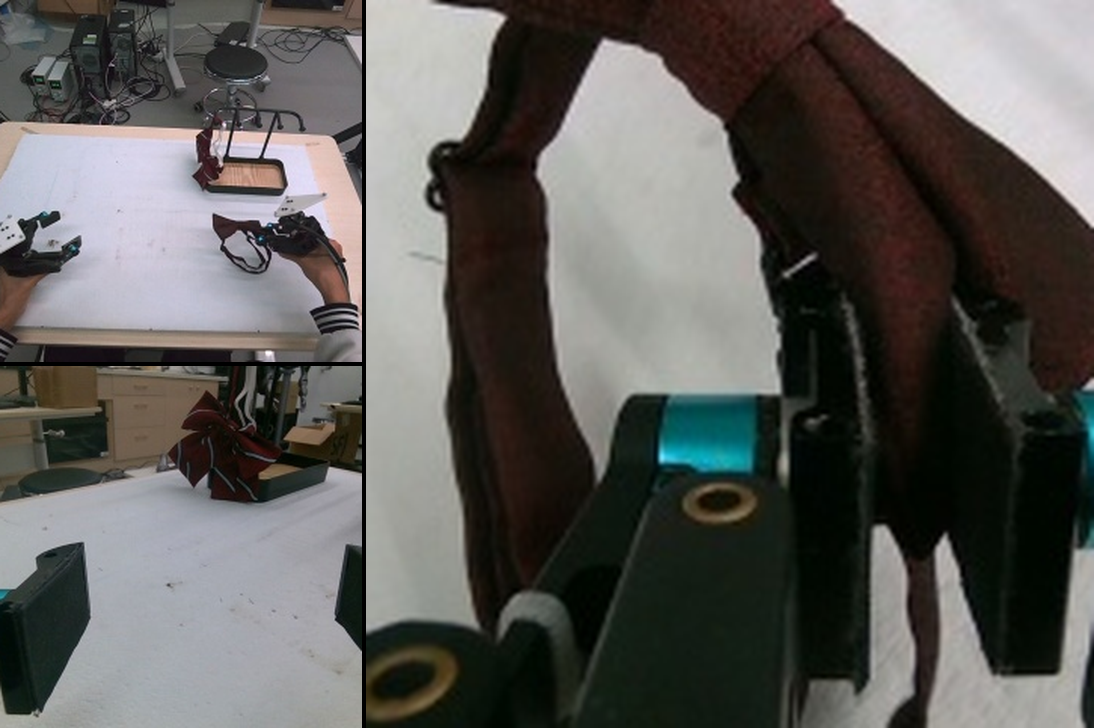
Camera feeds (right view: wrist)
Seen from the camera, pixel [583, 95] lies further off than pixel [1015, 506] by about 120 mm.
Seen from the camera, pixel [758, 469] lies further off than pixel [368, 649] by about 24 mm.
Seen from the camera, pixel [701, 282] lies further off than pixel [900, 486] by about 83 mm.
Pixel [928, 160] is at a depth of 93 mm.
